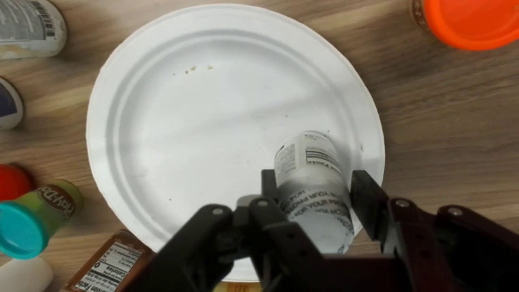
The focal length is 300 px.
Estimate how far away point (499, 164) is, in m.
0.209
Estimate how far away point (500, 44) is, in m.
0.134
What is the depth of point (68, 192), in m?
0.266
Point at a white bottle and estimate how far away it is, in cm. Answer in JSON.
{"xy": [310, 156], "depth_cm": 17.6}
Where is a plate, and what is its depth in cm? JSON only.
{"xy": [195, 125], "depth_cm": 23.3}
